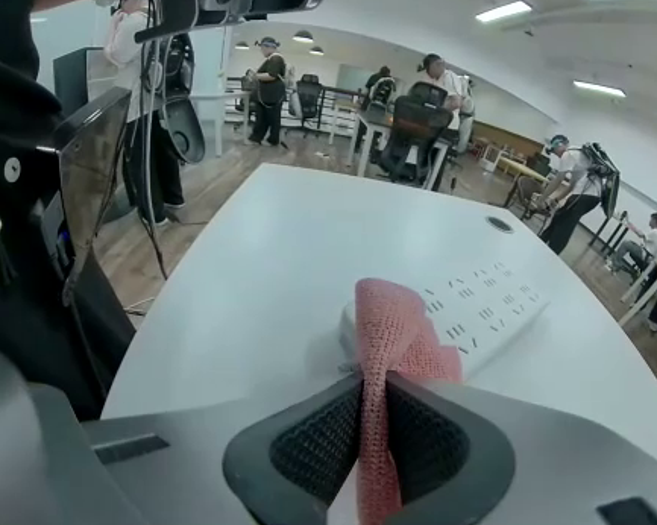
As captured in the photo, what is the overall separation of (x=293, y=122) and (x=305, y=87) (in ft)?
2.69

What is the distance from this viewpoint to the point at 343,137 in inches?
172.05

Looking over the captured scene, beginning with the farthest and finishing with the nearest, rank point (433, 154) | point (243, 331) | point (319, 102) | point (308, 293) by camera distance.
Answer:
point (319, 102)
point (433, 154)
point (308, 293)
point (243, 331)

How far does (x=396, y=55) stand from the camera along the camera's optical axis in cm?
362.7

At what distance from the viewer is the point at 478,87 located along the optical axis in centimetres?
365.8

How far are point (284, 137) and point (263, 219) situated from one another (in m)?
4.13

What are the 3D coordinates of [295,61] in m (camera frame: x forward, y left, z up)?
(4.562, 1.028, 4.730)

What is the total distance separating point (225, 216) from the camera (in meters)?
0.29

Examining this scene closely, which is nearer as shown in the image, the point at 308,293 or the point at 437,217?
the point at 308,293

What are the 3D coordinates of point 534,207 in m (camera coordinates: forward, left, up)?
(1.872, -2.246, 0.632)

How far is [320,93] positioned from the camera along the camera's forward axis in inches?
148.16

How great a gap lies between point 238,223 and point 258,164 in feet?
8.85

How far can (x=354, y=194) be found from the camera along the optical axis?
384mm

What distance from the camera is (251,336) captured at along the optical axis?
0.581 ft

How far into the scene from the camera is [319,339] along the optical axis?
180 millimetres

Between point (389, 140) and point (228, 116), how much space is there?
13.563 feet

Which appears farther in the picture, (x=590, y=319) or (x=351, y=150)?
(x=351, y=150)
